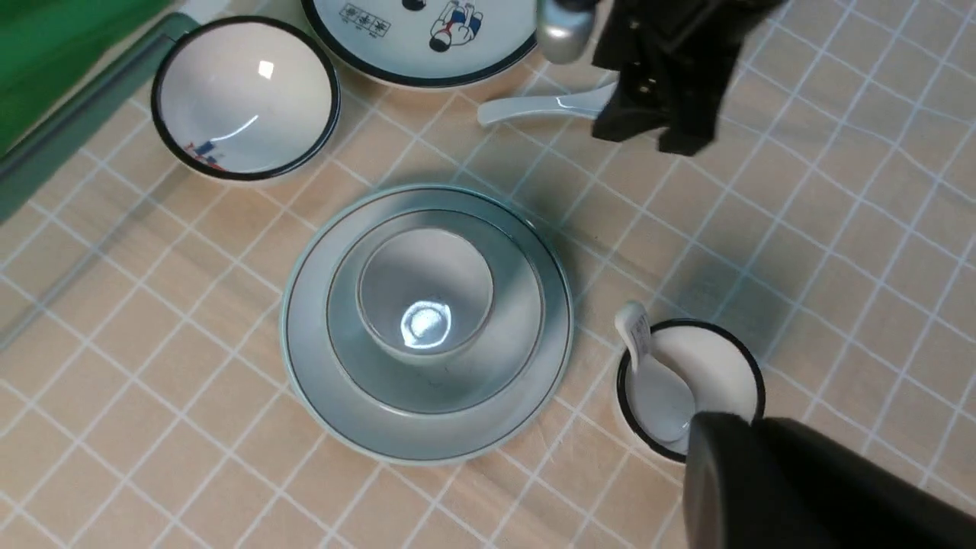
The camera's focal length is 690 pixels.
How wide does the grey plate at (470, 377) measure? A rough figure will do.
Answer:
5 inches
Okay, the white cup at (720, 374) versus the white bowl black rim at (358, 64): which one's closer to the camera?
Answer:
the white cup
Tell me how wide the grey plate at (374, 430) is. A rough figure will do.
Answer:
7 inches
